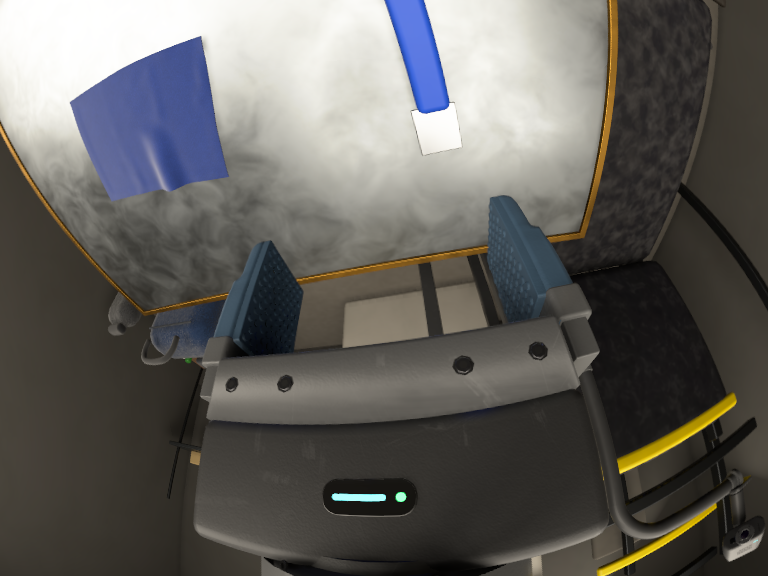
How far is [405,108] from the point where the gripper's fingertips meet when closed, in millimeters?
212

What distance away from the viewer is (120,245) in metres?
0.364

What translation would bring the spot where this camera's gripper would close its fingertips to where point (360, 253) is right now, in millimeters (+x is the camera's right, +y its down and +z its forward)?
(-34, -32, 286)

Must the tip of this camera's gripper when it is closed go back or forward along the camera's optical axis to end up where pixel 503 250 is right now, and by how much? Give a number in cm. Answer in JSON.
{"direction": "back", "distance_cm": 2.6}

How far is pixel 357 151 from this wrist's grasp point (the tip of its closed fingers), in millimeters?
215

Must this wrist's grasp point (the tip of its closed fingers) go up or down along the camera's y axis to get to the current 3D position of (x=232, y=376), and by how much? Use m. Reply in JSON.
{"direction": "down", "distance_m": 0.043}

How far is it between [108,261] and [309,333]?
170.1cm

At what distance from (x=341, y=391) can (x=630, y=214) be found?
1067mm

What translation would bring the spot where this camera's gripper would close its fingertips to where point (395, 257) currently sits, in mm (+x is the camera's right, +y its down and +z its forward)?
(17, -27, 294)

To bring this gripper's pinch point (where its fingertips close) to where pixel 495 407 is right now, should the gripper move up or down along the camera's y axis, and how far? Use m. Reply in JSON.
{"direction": "down", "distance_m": 0.042}

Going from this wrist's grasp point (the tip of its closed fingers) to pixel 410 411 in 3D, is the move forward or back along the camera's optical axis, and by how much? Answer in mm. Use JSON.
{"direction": "back", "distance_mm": 73}

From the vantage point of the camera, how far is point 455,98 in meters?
0.250

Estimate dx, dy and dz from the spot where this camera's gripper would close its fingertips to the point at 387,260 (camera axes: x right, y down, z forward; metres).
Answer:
(0.005, -0.023, 0.298)

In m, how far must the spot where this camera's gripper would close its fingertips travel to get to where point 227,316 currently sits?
0.072

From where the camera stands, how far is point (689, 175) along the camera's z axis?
96.2 centimetres

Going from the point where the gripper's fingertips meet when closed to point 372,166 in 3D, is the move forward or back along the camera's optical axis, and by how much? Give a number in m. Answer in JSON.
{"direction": "forward", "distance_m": 0.182}

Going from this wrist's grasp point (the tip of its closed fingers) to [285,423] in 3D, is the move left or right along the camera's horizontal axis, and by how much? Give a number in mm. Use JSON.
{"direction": "left", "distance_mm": 23}

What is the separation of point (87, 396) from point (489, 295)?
2.299 m

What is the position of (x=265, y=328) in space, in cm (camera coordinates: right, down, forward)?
(-4.7, 1.6, 10.8)

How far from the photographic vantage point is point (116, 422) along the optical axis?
1.250m
